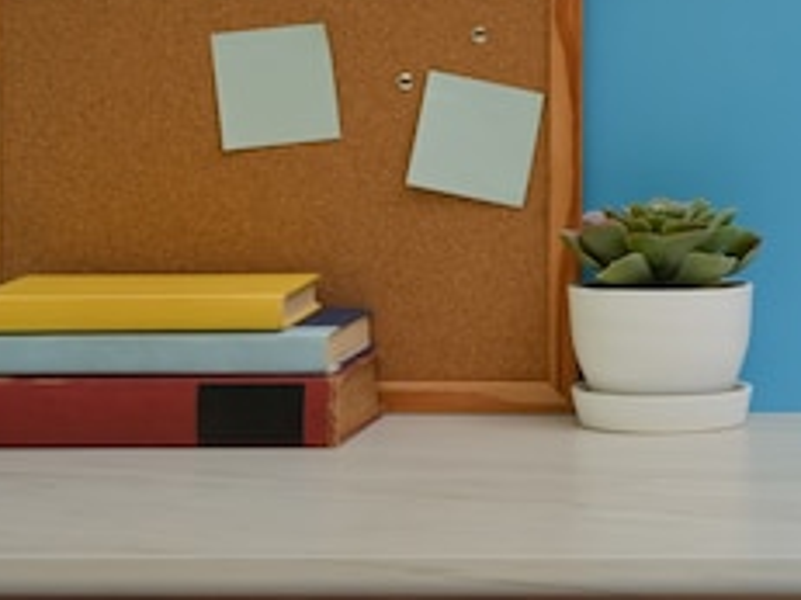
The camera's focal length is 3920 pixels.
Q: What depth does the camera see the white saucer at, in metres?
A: Somewhere near 2.30 metres.
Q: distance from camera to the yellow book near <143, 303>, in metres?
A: About 2.25 metres from the camera.
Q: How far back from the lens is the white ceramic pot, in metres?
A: 2.30 metres or so.
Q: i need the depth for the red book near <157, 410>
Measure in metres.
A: 2.24 metres or so.
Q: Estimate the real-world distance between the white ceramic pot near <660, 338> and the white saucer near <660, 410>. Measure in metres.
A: 0.04 metres
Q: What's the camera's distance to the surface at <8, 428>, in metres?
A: 2.24 metres from the camera.
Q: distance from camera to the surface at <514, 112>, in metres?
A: 2.40 metres from the camera.
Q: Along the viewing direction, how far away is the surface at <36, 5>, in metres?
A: Somewhere near 2.39 metres.
